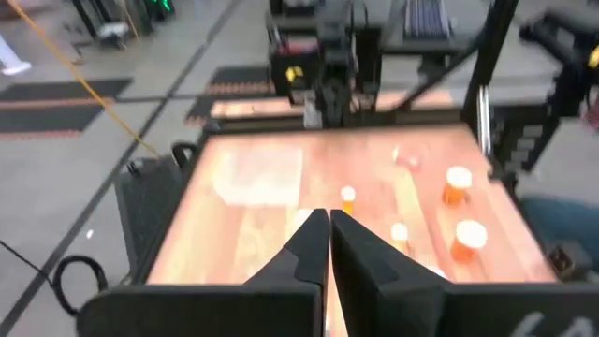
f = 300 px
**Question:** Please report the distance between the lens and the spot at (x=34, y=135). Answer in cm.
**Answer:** I'd say 248.8 cm.

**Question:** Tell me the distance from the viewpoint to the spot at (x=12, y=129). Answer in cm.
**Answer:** Its depth is about 257.5 cm.

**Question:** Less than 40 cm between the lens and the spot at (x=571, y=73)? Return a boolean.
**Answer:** false

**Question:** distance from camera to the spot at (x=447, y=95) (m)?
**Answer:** Roughly 0.915 m from the viewpoint.

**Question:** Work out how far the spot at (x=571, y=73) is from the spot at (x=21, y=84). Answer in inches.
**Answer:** Roughly 176.0 in.

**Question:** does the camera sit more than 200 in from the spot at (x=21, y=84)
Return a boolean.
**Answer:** false

